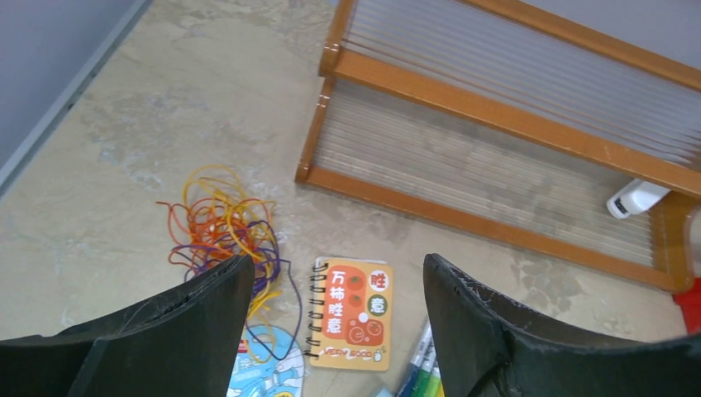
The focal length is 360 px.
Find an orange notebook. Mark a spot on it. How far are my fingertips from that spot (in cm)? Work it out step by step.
Where the fingertips would meet: at (337, 262), depth ≈ 14.8 cm
Orange notebook: at (354, 281), depth ≈ 36.8 cm
Forward = object depth - fingertip depth = 36.8 - 14.8 = 22.0 cm
Right of the fingertips ≈ 0.6 cm
Down from the fingertips ≈ 5.7 cm
Total distance = √(forward² + right² + down²) = √(22.0² + 0.6² + 5.7²) = 22.7 cm
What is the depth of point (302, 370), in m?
0.340
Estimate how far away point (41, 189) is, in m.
0.345
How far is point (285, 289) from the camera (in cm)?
36.2
